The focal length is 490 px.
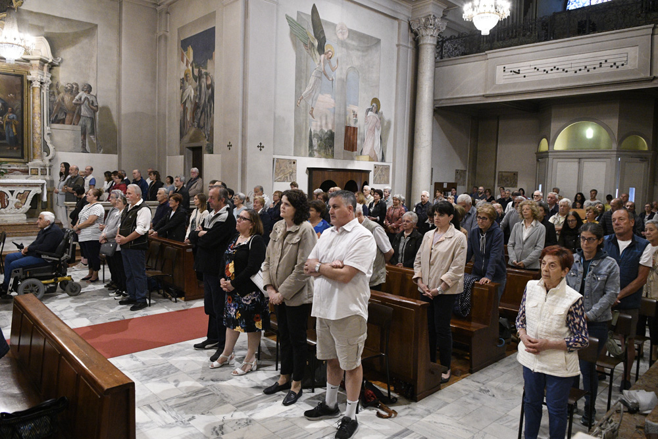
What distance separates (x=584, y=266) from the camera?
3.99 meters

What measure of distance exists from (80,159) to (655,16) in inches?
596

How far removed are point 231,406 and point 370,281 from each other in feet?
5.95

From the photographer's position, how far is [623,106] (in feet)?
43.9

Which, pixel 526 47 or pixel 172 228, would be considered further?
pixel 526 47

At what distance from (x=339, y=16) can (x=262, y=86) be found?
3472 mm

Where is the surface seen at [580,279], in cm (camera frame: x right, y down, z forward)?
(204, 49, 397)

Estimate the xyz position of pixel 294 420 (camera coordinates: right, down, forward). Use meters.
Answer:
(-0.27, 1.58, 3.84)

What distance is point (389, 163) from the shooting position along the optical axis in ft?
49.5

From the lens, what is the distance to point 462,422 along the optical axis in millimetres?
3891

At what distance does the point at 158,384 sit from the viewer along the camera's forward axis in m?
4.46

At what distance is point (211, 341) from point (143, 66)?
11.0 meters

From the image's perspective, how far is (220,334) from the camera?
5137 mm

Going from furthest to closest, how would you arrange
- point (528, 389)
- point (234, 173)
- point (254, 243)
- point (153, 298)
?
point (234, 173) → point (153, 298) → point (254, 243) → point (528, 389)

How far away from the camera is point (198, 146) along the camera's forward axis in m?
13.1

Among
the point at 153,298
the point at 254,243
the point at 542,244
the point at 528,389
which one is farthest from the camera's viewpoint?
the point at 153,298

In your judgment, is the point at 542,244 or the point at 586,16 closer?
the point at 542,244

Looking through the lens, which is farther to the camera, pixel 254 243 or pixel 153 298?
pixel 153 298

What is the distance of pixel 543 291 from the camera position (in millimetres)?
3049

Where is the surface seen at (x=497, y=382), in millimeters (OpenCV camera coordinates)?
(1629, 1582, 4723)

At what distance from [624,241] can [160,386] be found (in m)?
4.57

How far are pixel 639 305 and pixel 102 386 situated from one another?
4626 mm

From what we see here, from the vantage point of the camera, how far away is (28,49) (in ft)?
38.3
